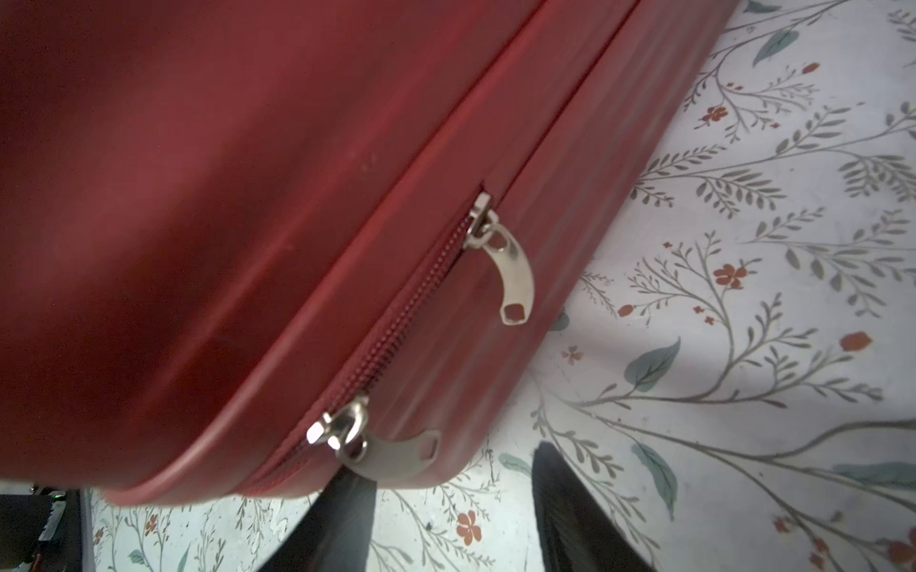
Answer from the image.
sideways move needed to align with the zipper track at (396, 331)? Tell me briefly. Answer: 1.5 centimeters to the left.
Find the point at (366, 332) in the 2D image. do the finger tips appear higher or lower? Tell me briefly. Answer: In the 2D image, the finger tips appear lower than the point at (366, 332).
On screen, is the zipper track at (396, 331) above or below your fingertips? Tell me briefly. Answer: The zipper track at (396, 331) appears above the fingertips in the image.
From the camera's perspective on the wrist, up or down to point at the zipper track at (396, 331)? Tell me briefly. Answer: In the picture, up.
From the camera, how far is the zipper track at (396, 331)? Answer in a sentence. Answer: Its depth is about 8.0 centimeters.
